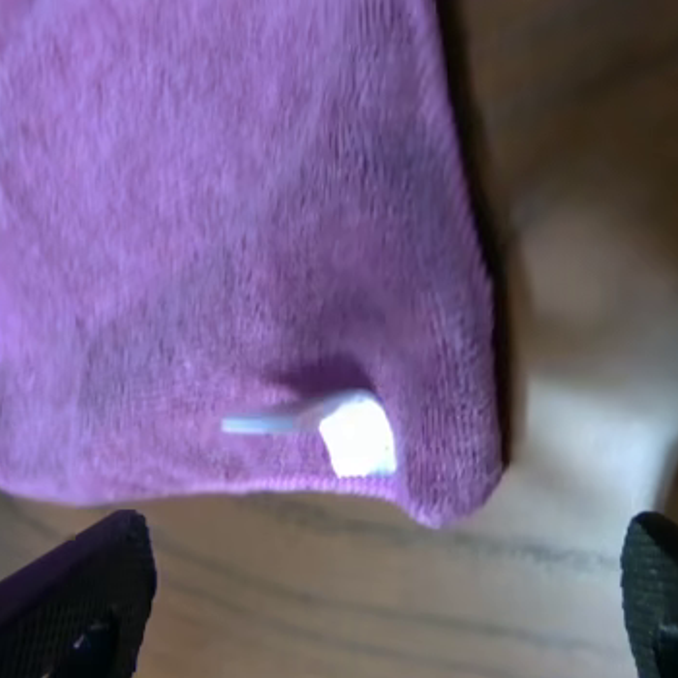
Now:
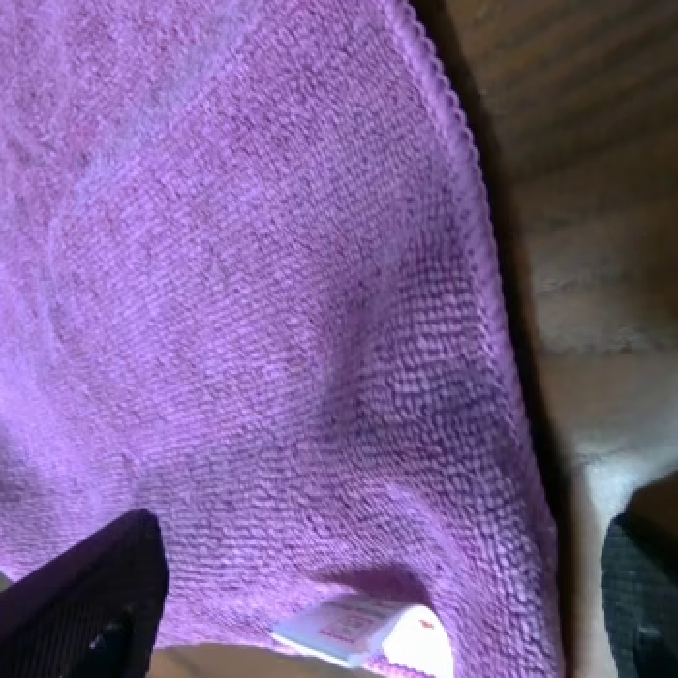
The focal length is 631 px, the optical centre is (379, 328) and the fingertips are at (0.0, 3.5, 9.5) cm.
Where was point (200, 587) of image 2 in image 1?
[153, 409]
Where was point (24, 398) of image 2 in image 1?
out of view
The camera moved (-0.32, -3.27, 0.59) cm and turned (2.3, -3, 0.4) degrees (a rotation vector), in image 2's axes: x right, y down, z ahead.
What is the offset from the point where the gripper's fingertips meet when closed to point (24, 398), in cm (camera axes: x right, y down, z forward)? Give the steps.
Match in image 1: out of view, so can't triangulate
Estimated depth ≈ 21.8 cm
Right of the camera = (x − centre x) × depth / focal length = (24 − 379) × 21.8 / 631 = -12.3 cm
Down from the camera = (y − centre y) × depth / focal length = (398 − 328) × 21.8 / 631 = 2.4 cm
Offset = (right, down, depth) − fingertips = (-12.3, 2.4, 21.8) − (0.0, 3.5, 9.5) = (-12.3, -1.1, 12.3) cm
If I closed now, would that point be between the fingertips? no
